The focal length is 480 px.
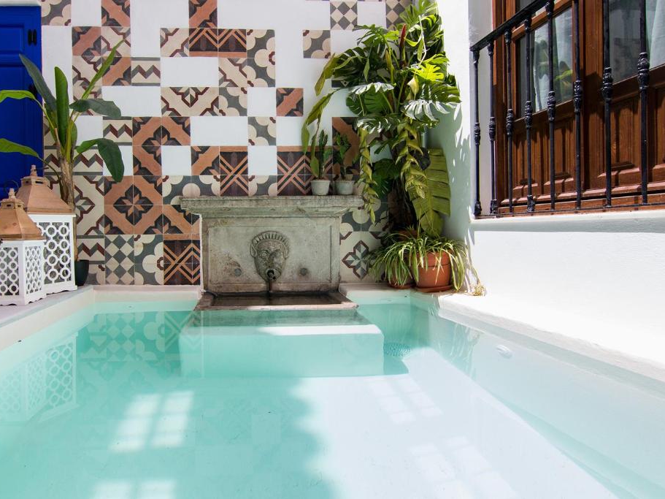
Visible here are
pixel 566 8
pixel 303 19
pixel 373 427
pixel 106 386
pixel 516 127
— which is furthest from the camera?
pixel 303 19

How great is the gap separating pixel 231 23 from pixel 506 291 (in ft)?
11.4

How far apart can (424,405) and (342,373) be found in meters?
0.54

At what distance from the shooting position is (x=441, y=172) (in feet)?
13.5

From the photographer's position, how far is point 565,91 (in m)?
3.05

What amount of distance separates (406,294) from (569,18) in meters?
2.24

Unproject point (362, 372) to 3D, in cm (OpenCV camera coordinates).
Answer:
(14, 59, 229)

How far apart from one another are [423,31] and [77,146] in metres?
3.26

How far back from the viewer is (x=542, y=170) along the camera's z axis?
3.30 m

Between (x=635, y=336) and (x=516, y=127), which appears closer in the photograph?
(x=635, y=336)

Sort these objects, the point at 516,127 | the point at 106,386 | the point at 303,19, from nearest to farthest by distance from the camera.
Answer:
the point at 106,386 < the point at 516,127 < the point at 303,19

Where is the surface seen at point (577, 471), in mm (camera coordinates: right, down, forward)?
(673, 610, 1333)

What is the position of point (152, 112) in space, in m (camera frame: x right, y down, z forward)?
(-1.69, -1.28, 4.41)

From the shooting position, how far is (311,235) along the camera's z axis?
14.7 feet

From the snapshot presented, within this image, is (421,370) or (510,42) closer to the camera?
(421,370)

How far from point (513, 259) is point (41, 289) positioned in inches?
125

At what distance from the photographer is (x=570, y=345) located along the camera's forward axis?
2114mm

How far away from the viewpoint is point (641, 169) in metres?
2.28

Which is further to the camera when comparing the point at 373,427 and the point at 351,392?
the point at 351,392

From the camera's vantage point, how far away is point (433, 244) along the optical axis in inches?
152

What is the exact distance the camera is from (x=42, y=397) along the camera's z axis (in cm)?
187

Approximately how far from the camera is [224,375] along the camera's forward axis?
2.21 m

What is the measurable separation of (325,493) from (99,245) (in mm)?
3853
